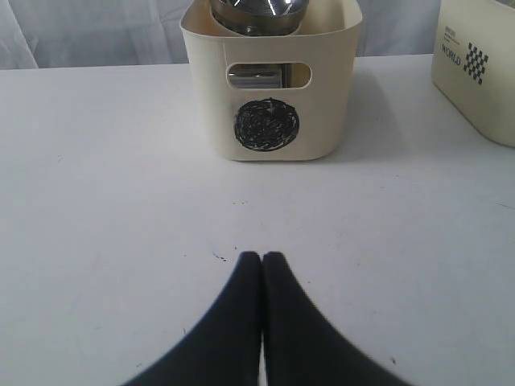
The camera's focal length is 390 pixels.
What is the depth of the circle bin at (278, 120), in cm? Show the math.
Real size ~ 15.8 cm
Edge pixels: (193, 80), (351, 80)
Size in the image = 351 - 193 = 158 px
Depth = focal length * real size / size in the image = 390 * 15.8 / 158 = 39.0 cm
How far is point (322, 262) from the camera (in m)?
0.321
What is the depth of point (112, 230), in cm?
36.1
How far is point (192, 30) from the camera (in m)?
0.415
